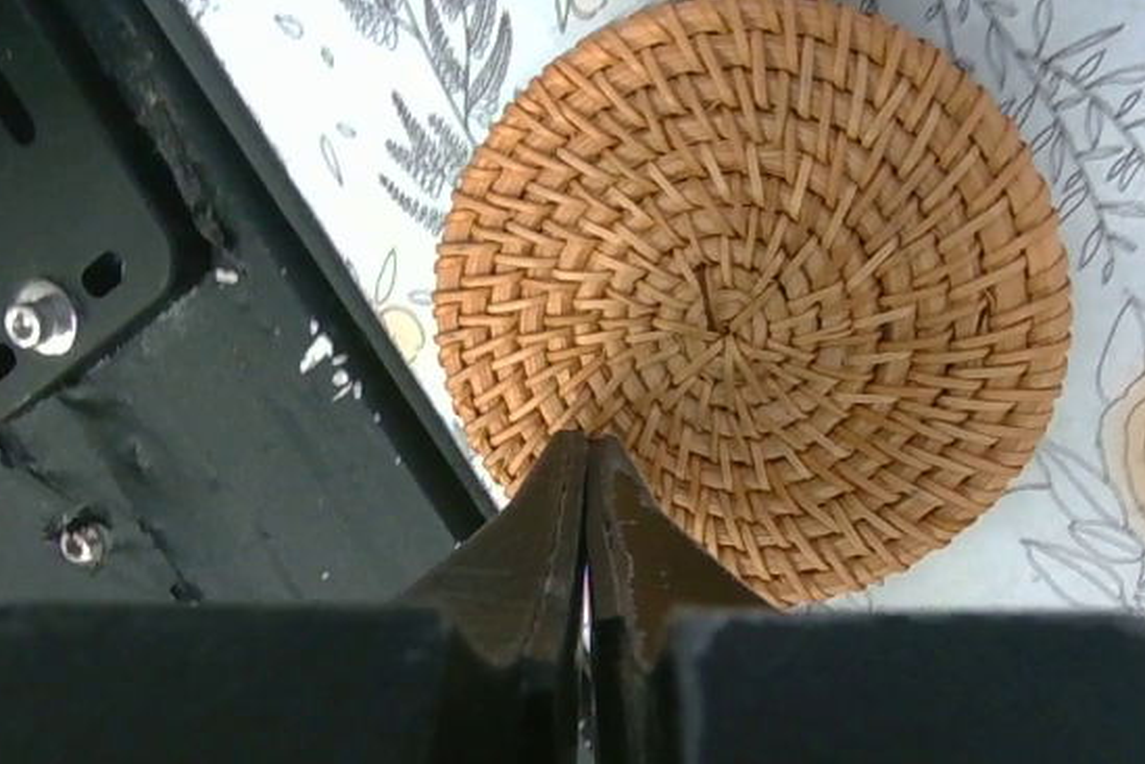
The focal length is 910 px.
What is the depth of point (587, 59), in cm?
14.1
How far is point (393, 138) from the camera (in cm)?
15.6
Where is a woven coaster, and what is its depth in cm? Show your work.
Pixel: (751, 268)
Edges: (473, 159), (1053, 406)
Size in pixels = √((1053 - 473)² + (406 - 159)²) = 630 px
True size ≈ 9.7 cm
Distance from the camera = focal length × true size / size in pixels = 910 × 9.7 / 630 = 14.0 cm
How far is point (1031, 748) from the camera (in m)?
0.030
